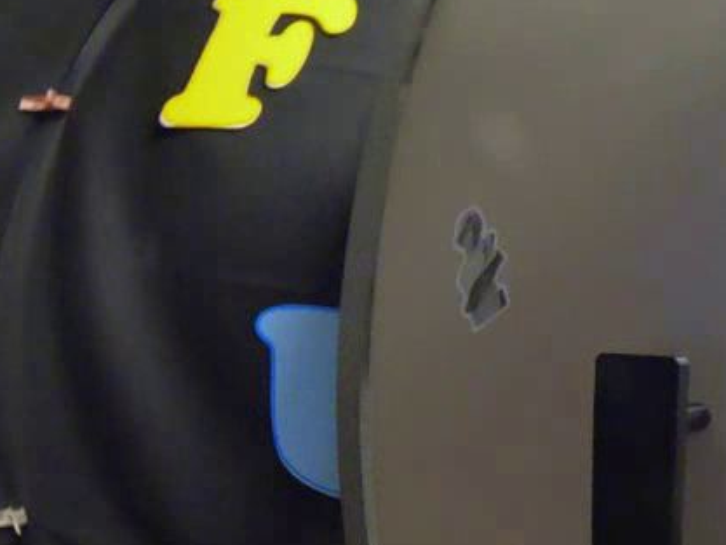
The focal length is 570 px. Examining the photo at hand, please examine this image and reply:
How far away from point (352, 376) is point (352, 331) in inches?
1.24

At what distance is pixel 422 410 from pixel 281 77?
2.506 feet

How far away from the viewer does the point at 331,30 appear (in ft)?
2.969

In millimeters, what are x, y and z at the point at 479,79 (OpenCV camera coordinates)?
(56, -123, 296)

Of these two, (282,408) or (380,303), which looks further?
(282,408)

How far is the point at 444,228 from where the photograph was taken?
29.4 cm

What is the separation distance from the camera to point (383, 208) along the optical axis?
0.362 meters

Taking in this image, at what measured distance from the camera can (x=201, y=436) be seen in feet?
2.660

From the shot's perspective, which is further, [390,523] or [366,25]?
[366,25]

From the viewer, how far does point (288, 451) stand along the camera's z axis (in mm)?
802

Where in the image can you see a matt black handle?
(641, 533)

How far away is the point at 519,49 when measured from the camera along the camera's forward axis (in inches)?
10.56

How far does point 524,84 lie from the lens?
25.7 cm

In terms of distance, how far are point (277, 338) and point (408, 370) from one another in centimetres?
53.8

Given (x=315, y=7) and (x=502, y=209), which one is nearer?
(x=502, y=209)

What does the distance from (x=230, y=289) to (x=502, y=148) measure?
2.108 ft

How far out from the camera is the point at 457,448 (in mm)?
261

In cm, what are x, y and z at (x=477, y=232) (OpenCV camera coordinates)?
(5.6, -2.2, 26.7)
